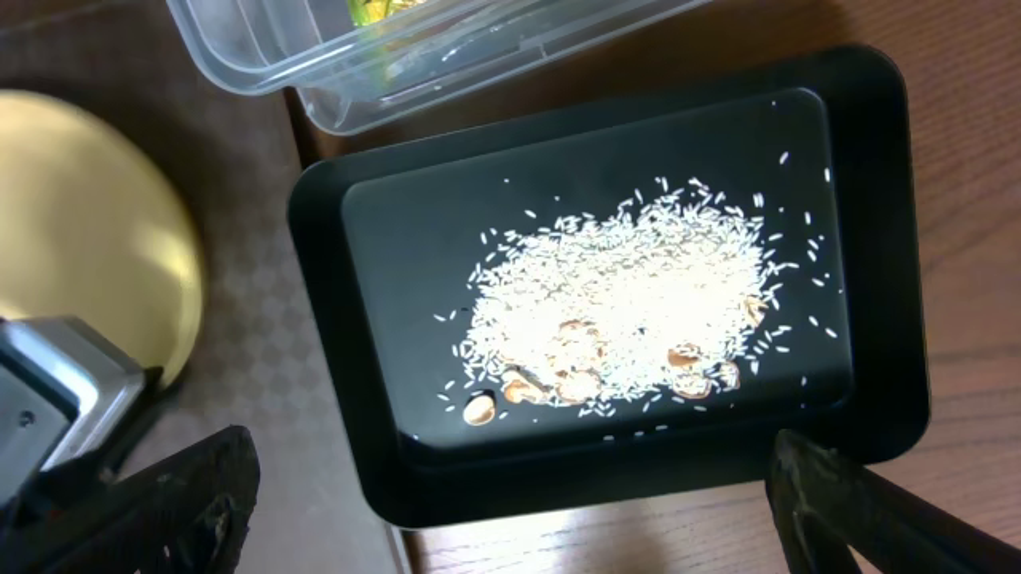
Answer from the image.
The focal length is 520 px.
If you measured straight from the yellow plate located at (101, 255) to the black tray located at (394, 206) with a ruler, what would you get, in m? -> About 0.17 metres apart.
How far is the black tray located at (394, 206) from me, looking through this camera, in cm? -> 27 centimetres.
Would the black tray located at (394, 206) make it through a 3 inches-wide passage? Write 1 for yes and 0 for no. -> 0
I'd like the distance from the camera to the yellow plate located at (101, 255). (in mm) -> About 284 millimetres from the camera.
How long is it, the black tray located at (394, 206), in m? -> Approximately 0.27 metres.
